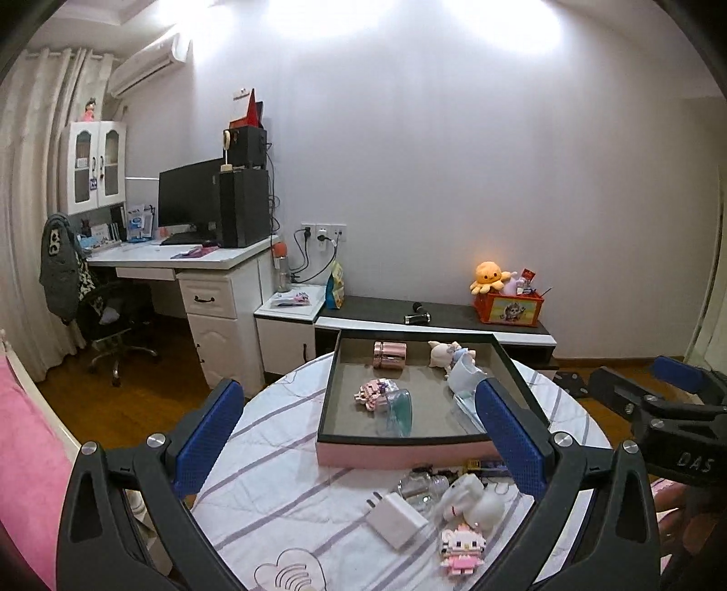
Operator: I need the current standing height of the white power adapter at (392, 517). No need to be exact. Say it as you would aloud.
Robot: Thirty-four millimetres.
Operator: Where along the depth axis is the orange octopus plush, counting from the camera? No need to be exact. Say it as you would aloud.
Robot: One thousand two hundred fifty-five millimetres.
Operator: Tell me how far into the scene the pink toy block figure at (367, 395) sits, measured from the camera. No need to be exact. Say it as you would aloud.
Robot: Three hundred seventy-five millimetres.
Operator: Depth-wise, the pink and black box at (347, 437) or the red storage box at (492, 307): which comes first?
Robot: The pink and black box.
